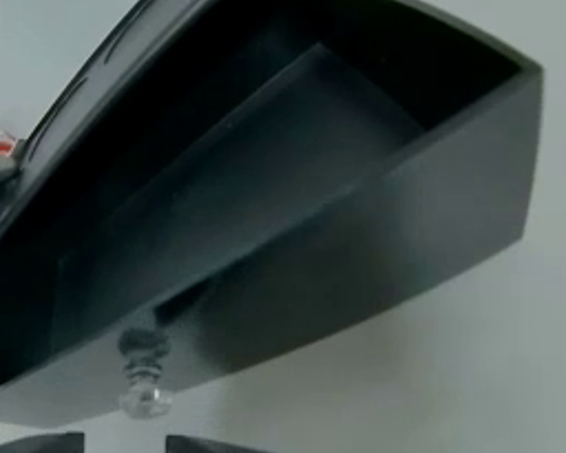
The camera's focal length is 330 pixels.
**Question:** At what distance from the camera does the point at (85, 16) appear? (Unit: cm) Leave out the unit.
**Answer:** 36.2

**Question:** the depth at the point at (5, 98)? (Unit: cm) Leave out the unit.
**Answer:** 37.2

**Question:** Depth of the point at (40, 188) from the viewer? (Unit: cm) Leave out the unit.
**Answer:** 15.6

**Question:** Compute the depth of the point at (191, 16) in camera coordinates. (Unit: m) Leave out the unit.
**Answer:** 0.136

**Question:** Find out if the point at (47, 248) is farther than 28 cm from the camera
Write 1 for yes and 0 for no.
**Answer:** 0

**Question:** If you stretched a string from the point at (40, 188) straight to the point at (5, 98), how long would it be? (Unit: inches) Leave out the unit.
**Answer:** 15.0

